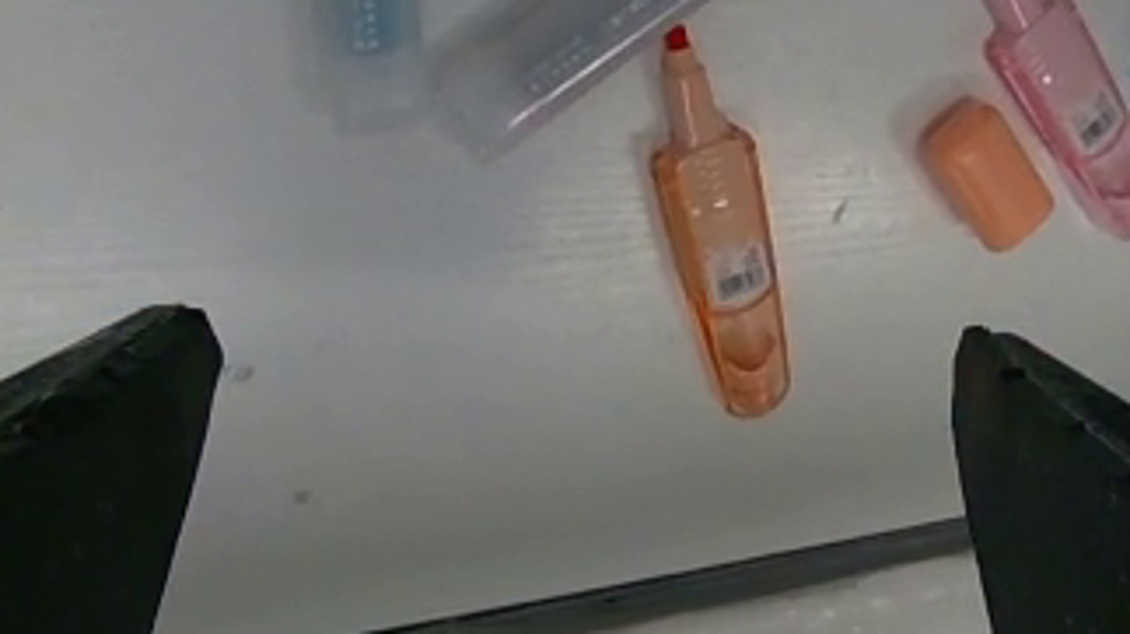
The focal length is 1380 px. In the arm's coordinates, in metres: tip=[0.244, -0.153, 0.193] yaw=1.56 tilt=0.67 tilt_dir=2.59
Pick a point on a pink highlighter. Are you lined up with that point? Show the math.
Pink highlighter: pixel (1044, 57)
Going straight down, the gripper lands at: (301, 32)
Offset right in the picture ≈ 0.196 m
Offset up in the picture ≈ -0.018 m
Picture right, in the arm's axes = (cos(yaw), sin(yaw)) = (cos(1.56), sin(1.56)) = (0.011, 1.000)
Picture up, in the arm's axes = (-sin(yaw), cos(yaw)) = (-1.000, 0.011)
Move = offset right * picture right + offset up * picture up = 0.196 * (0.011, 1.000) + (-0.018) * (-1.000, 0.011) = (0.020, 0.196) m
Target = tip + move = (0.244, -0.153) + (0.020, 0.196) = (0.264, 0.043) m
Distance to move = sqrt(0.020^2 + 0.196^2) = 0.197 m
Lined up (within 0.02 m)? 0.197 >= 0.02, so no
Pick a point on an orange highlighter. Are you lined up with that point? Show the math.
Orange highlighter: pixel (704, 166)
Going straight down, the gripper lands at: (301, 32)
Offset right in the picture ≈ 0.096 m
Offset up in the picture ≈ -0.039 m
Picture right, in the arm's axes = (cos(yaw), sin(yaw)) = (cos(1.56), sin(1.56)) = (0.011, 1.000)
Picture up, in the arm's axes = (-sin(yaw), cos(yaw)) = (-1.000, 0.011)
Move = offset right * picture right + offset up * picture up = 0.096 * (0.011, 1.000) + (-0.039) * (-1.000, 0.011) = (0.040, 0.096) m
Target = tip + move = (0.244, -0.153) + (0.040, 0.096) = (0.284, -0.057) m
Distance to move = sqrt(0.040^2 + 0.096^2) = 0.104 m
Lined up (within 0.02 m)? 0.104 >= 0.02, so no
